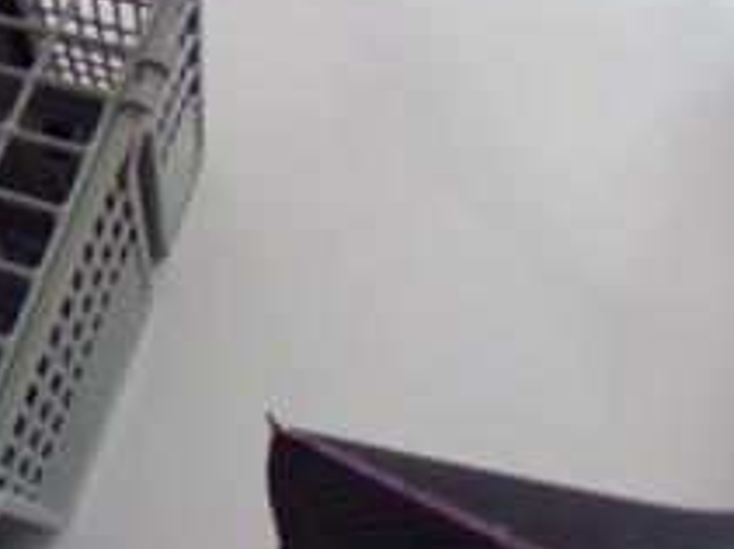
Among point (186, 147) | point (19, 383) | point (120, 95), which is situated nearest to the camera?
point (19, 383)

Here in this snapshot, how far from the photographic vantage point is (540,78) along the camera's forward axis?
334mm

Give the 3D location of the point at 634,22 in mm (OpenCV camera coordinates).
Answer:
(138, -116, 360)

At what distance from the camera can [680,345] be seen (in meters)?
0.30

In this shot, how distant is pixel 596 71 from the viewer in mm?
343

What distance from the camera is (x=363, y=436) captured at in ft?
0.86

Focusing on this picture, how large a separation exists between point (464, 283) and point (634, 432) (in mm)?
87

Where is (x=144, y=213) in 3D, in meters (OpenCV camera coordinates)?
(-0.064, -0.018, 0.220)

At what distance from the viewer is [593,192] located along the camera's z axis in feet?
1.04

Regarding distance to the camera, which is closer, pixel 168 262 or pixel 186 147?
pixel 186 147

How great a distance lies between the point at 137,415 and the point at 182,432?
0.64 inches

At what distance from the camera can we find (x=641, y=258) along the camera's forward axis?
0.31 metres

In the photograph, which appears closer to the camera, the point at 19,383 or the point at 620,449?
the point at 19,383

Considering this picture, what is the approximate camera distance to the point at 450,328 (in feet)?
0.93

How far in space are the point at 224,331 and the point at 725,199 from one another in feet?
0.75

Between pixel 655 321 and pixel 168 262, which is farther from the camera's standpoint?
pixel 655 321

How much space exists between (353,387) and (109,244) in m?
0.11

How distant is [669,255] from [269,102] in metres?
0.18

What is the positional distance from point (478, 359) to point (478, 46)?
0.14 m

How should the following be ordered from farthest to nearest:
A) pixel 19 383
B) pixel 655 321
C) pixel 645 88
1. pixel 645 88
2. pixel 655 321
3. pixel 19 383

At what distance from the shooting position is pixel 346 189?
0.969ft

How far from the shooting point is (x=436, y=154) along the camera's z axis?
0.31 m

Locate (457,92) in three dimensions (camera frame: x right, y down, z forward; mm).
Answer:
(40, -74, 323)
